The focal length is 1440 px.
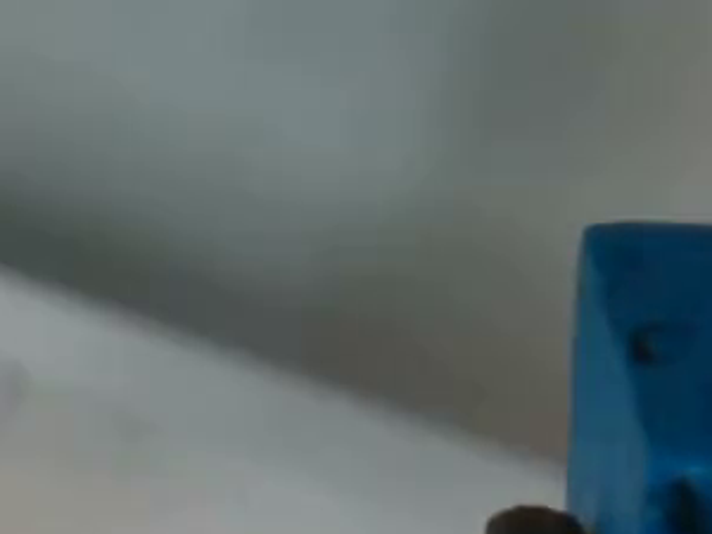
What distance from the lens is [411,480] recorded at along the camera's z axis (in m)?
0.28

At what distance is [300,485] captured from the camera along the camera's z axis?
0.922ft

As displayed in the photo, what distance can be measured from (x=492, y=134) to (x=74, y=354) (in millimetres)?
94

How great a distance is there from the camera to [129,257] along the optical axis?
28.9cm

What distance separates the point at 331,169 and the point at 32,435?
0.259 ft

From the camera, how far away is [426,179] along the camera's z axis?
287 millimetres

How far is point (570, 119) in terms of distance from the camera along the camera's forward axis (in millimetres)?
286

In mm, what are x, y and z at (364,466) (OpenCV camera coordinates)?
(2, 39, 281)

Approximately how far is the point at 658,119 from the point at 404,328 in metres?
0.07

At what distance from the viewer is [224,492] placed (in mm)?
282

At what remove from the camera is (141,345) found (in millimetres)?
286

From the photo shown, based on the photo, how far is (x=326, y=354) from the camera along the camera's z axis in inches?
11.17

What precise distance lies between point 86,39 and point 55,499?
9.3 centimetres

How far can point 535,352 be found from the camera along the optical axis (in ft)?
0.92

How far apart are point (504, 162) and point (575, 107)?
1.8 cm

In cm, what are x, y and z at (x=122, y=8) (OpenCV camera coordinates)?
(-4.8, -5.3, 29.5)

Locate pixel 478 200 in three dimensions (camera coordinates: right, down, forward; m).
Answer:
(0.024, -0.013, 0.285)

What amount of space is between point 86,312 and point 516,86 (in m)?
0.10
